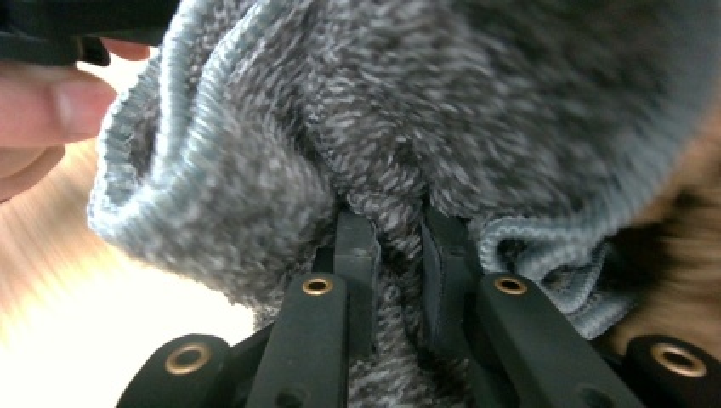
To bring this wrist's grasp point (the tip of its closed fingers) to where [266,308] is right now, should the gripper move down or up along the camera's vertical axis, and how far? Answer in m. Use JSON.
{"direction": "down", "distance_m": 0.020}

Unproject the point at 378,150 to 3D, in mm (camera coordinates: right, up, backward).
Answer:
(4, 12, -87)

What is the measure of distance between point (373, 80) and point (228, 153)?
0.110 feet

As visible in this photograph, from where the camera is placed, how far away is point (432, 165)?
86mm

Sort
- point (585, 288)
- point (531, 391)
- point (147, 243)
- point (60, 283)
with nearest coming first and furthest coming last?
point (531, 391), point (147, 243), point (585, 288), point (60, 283)

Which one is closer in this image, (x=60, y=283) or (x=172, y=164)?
(x=172, y=164)

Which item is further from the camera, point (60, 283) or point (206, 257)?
point (60, 283)

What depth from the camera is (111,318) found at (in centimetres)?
15.8

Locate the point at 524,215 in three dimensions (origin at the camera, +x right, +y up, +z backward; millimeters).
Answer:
(37, -3, -82)

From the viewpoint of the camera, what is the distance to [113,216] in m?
0.072

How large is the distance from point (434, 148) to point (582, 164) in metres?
0.030

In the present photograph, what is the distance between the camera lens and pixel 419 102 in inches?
3.08

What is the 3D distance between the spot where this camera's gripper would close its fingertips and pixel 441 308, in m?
0.040

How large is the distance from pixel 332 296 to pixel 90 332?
147mm

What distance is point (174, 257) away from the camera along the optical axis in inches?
2.91

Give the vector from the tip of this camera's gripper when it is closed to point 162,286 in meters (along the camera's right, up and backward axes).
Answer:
(-0.094, -0.029, -0.046)

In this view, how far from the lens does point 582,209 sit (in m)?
0.077

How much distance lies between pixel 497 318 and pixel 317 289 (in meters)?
0.033

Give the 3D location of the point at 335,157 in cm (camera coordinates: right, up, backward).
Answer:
(-0.6, 1.1, -8.8)

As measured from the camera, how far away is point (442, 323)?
0.256 feet

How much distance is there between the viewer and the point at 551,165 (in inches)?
2.93

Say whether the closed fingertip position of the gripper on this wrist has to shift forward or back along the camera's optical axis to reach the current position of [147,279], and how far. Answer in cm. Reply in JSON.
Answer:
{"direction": "forward", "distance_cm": 4.8}

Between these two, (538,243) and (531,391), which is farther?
(538,243)

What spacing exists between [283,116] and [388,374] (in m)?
0.066

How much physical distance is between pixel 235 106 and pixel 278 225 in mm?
26

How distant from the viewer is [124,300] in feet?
0.523

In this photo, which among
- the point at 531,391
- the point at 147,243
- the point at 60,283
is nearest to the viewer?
the point at 531,391
